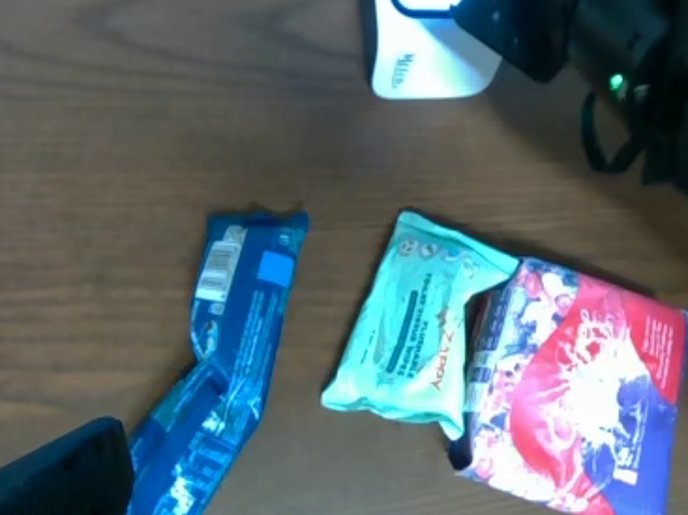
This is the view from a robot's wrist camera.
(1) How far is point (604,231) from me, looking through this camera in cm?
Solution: 41.9
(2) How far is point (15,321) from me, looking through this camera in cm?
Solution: 35.1
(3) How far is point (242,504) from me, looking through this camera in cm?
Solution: 33.8
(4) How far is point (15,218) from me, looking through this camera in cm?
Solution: 36.7
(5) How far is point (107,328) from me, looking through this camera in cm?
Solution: 35.6
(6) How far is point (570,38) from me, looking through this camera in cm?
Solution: 21.8
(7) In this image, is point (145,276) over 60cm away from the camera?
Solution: nope
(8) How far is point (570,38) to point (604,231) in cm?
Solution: 23.4
